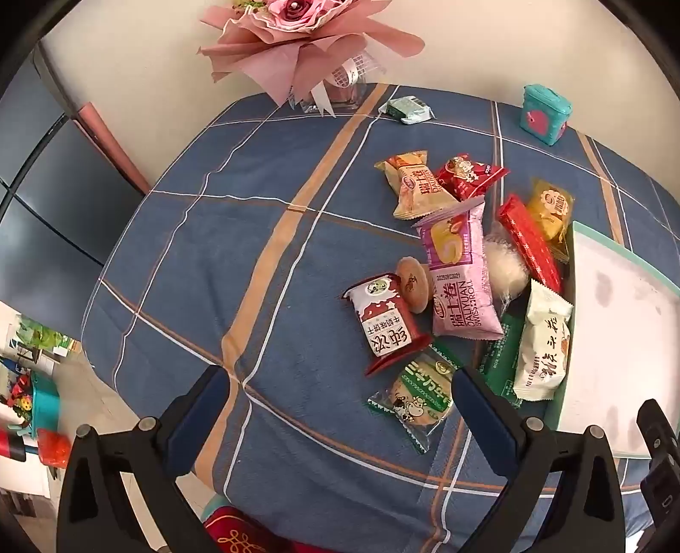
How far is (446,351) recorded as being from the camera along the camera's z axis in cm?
19.3

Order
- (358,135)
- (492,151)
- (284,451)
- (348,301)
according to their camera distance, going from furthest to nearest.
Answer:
(358,135) → (492,151) → (348,301) → (284,451)

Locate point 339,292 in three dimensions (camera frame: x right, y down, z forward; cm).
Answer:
(0.0, 1.5, 24.7)

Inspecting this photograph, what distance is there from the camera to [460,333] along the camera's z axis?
184 mm

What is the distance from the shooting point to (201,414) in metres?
0.07

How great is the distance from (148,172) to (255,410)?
1449 mm

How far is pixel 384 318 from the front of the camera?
0.672 feet

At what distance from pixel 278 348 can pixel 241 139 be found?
41.2cm

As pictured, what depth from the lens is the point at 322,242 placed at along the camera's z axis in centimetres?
27.7

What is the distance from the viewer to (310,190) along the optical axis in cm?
31.8

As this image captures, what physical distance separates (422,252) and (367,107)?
31.7cm

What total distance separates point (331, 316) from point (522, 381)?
0.17m

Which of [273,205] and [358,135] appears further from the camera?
[358,135]

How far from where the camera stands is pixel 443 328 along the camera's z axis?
0.19m

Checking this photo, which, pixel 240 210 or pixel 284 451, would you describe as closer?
pixel 284 451

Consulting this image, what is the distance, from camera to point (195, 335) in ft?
0.84

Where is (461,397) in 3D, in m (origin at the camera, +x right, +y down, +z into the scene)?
(0.049, 0.048, 0.088)

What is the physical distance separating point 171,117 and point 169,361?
3.016 feet

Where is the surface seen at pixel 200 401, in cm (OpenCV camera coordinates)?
(-4.9, 4.3, 7.4)

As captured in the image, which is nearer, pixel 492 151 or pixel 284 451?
pixel 284 451

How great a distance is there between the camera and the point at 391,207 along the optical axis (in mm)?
282

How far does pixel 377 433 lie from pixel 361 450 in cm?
1.9

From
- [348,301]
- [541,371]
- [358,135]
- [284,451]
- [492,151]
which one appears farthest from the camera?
[358,135]
